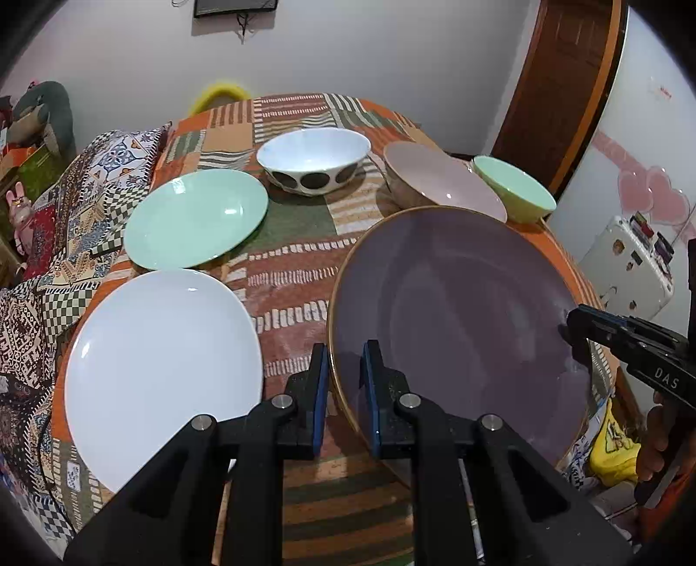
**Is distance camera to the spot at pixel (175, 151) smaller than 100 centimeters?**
Yes.

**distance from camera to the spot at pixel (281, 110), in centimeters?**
Approx. 58.7 centimeters.

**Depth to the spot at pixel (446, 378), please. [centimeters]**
Approx. 13.4 centimeters.

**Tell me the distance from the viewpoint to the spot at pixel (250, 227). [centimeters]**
Approx. 25.5 centimeters.

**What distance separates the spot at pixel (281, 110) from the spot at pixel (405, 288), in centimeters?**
Approx. 66.1 centimeters.

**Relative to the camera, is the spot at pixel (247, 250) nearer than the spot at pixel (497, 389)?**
No.

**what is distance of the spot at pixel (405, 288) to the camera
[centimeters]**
Approx. 15.7 centimeters.

